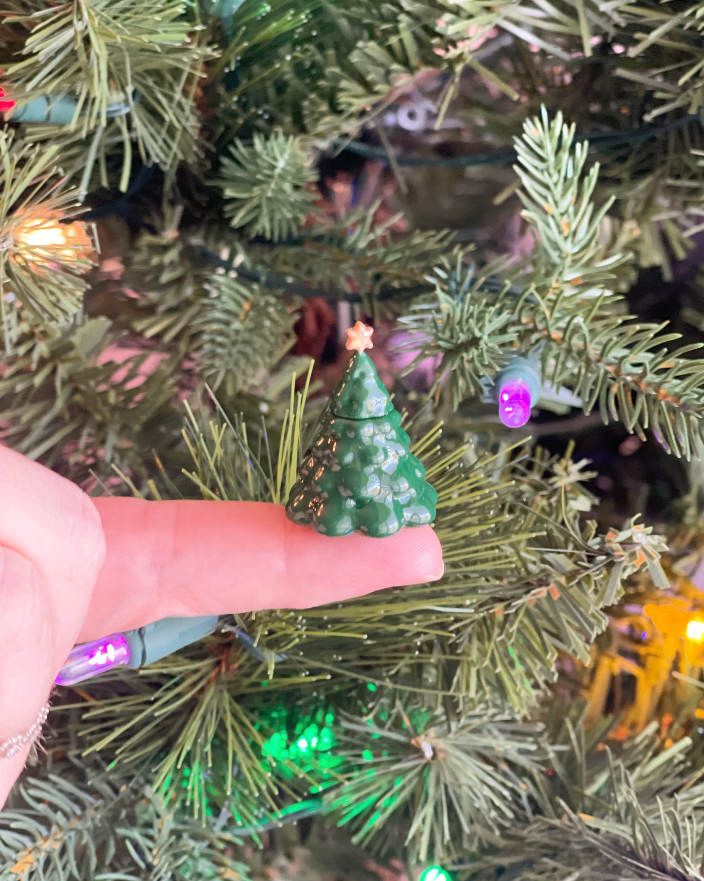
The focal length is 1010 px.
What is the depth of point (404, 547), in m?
0.137
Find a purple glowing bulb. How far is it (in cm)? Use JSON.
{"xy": [94, 659], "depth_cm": 14.3}
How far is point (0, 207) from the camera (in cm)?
15.2
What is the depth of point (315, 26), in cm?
17.2
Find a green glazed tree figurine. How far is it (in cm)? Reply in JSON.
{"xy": [362, 460], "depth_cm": 13.3}
